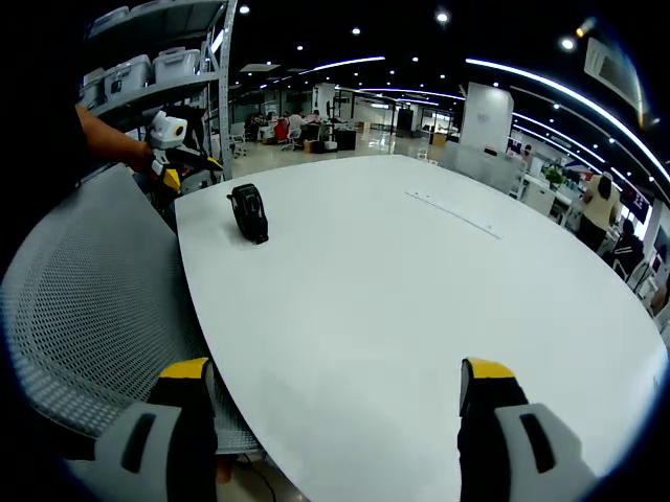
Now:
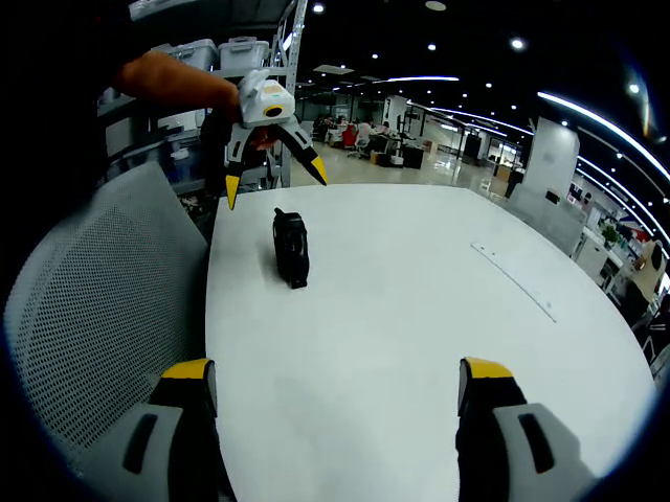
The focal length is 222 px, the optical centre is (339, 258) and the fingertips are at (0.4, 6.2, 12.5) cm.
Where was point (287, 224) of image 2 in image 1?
[243, 191]
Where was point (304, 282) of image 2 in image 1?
[266, 237]
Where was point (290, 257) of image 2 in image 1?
[251, 217]
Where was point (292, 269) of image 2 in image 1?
[254, 226]
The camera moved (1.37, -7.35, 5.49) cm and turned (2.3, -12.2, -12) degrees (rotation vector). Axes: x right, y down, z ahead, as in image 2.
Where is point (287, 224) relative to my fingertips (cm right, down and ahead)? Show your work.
In image 1: (243, 191)
Lens distortion: too large to triangulate
Depth ≈ 30.7 cm
Right of the camera ≈ -7.4 cm
Down from the camera ≈ -4.9 cm
Offset = (right, down, depth) - fingertips = (-7.4, -4.9, 30.7) - (0.4, 6.2, 12.5) = (-7.8, -11.1, 18.2) cm
Between the fingers? no
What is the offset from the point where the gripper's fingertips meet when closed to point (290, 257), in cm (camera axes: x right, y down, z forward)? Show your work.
In image 1: (251, 217)
Lens distortion: too large to triangulate
Depth ≈ 31.0 cm
Right of the camera = (x - centre x) * depth / focal length = (290 - 339) * 31.0 / 222 = -6.8 cm
Down from the camera = (y - centre y) * depth / focal length = (257 - 258) * 31.0 / 222 = -0.1 cm
Offset = (right, down, depth) - fingertips = (-6.8, -0.1, 31.0) - (0.4, 6.2, 12.5) = (-7.2, -6.3, 18.5) cm
Between the fingers? no
